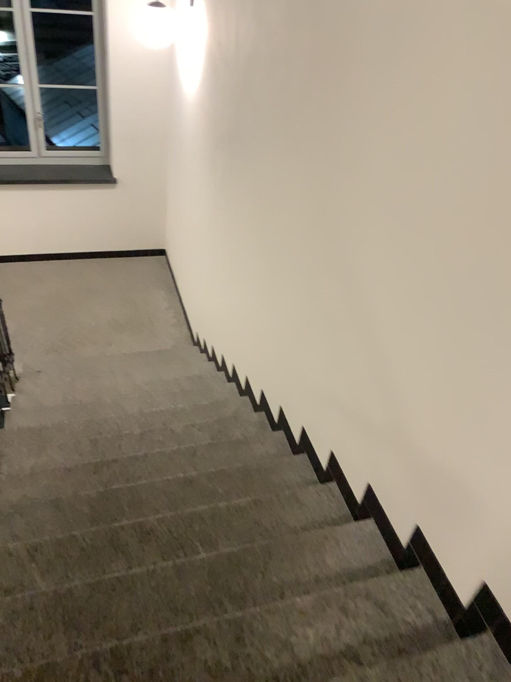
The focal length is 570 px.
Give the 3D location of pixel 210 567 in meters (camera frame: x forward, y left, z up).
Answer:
(2.05, 0.16, -0.85)

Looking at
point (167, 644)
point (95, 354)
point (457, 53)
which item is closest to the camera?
point (457, 53)

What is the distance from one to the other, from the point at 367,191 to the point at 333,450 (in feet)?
3.83

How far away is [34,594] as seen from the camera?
195 cm

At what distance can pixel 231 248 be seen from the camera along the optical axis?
397 cm

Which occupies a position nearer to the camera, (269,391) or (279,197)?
(279,197)

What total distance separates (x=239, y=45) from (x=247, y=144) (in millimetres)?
623

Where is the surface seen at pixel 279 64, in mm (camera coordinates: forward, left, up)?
(2814, -124, 1340)

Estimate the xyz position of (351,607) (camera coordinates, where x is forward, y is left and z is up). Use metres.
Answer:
(1.80, -0.31, -0.87)

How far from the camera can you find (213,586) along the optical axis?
6.42ft

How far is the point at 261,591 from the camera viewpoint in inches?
76.1

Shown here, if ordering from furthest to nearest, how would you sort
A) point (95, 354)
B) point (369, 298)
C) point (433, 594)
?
1. point (95, 354)
2. point (369, 298)
3. point (433, 594)

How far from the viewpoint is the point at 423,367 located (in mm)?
1861

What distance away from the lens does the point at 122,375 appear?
4418 millimetres

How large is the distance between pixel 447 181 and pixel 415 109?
29 cm

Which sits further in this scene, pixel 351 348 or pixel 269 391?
pixel 269 391

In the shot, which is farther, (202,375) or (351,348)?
(202,375)

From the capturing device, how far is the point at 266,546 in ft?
7.15

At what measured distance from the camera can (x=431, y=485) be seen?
1.87 metres

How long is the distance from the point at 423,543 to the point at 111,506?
1328mm

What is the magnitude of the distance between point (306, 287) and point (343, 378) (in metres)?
0.53

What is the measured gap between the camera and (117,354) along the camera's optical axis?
4.93 m

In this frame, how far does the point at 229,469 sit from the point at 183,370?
5.86 feet
